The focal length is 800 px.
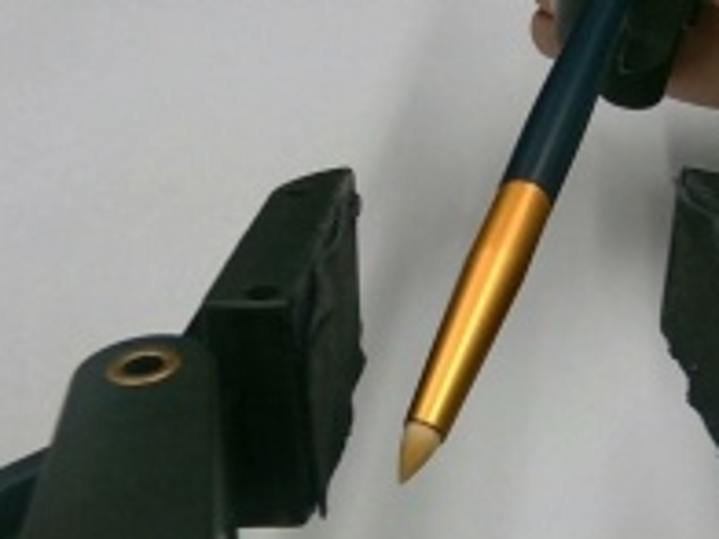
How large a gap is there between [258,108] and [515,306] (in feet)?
0.54

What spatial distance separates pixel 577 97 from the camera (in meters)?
0.13

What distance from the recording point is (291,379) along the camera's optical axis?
0.263ft

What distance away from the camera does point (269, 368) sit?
8.0 cm

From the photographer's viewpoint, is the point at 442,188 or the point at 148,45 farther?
the point at 148,45

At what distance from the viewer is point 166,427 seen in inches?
2.69

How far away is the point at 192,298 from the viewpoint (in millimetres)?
276

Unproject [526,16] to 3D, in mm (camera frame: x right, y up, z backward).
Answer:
(97, 146, -450)

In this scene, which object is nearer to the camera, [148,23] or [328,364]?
[328,364]

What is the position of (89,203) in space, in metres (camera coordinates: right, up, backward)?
(-0.101, 0.025, -0.317)

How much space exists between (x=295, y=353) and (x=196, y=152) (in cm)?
27.6

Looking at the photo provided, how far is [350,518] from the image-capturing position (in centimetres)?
21.1

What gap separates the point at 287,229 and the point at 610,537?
0.15 m

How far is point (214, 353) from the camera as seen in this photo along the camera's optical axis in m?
0.08

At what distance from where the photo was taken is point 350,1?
462 millimetres

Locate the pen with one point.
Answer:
[493, 284]

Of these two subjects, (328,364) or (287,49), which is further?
(287,49)

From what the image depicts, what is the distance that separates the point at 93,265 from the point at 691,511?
0.21m
